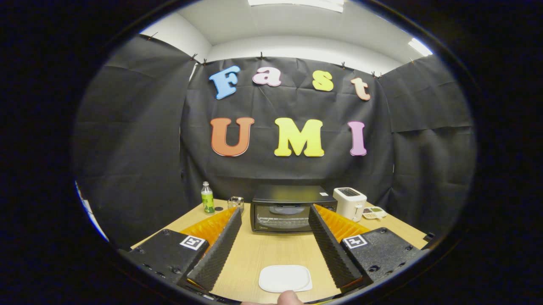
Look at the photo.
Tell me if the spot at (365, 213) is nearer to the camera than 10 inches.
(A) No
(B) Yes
A
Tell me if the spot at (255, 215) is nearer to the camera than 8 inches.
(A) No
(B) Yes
A
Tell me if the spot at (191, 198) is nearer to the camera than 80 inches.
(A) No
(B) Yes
B
